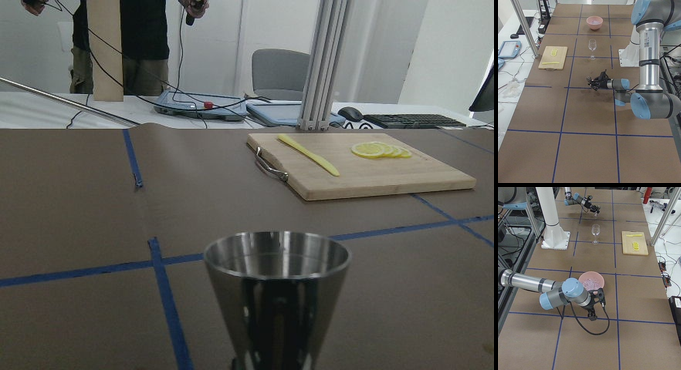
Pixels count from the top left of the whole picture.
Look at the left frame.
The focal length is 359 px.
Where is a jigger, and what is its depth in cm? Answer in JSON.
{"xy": [276, 298], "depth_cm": 16.2}
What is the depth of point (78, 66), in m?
1.499
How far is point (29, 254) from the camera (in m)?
0.330
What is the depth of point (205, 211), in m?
0.435
